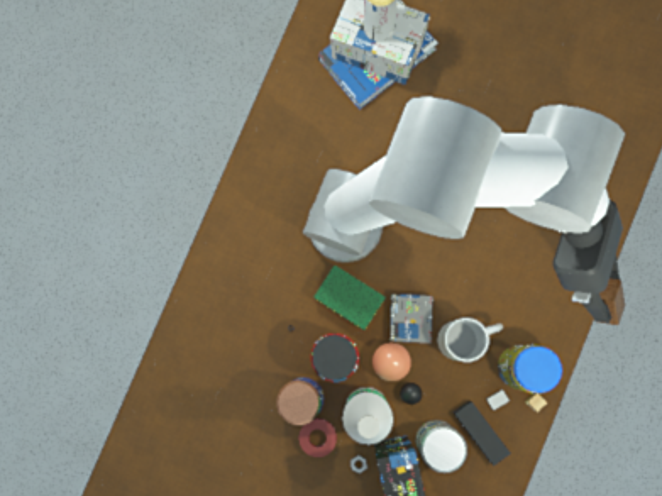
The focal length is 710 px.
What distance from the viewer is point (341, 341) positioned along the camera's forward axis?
1185 mm

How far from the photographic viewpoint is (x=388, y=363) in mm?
1216

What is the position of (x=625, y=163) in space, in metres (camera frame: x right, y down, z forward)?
(0.532, -0.152, 1.315)

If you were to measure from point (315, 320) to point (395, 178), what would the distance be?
633 mm

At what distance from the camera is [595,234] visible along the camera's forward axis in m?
0.901

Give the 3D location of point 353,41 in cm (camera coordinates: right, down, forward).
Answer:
(3.8, -35.7, 124.5)

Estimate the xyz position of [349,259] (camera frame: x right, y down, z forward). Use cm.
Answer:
(3.3, 2.2, 127.9)

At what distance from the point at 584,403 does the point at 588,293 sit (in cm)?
111.6

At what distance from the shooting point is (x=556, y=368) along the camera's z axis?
1138 millimetres

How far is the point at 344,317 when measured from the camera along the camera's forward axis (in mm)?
1258

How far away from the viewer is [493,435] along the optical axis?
1.223m

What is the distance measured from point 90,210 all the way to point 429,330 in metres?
1.233

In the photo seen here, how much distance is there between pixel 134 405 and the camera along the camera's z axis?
1288 mm

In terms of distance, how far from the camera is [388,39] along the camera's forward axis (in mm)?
1242

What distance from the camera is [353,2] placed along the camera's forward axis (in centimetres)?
125.5

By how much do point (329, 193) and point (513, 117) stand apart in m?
0.415
